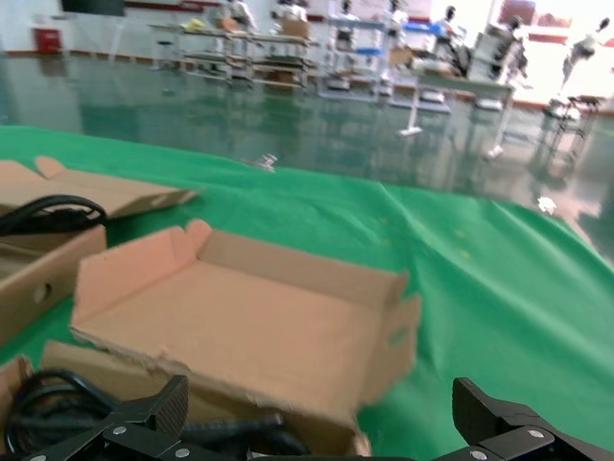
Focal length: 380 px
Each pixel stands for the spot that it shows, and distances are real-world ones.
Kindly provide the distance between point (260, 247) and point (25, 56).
approximately 7.28m
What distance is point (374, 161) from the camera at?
approximately 3.10m
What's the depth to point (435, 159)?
approximately 3.21m
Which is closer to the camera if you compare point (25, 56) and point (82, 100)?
point (82, 100)
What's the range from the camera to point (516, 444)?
approximately 0.09m
